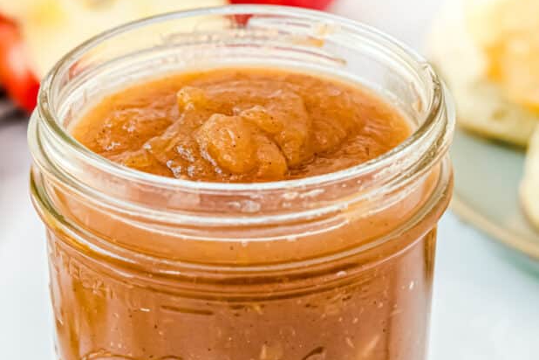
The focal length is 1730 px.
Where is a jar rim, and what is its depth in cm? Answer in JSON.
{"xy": [283, 190], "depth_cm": 32.8}
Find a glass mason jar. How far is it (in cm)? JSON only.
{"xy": [243, 342], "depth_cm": 33.9}
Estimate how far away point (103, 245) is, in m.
0.343
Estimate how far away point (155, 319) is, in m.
0.342
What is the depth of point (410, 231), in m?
0.348
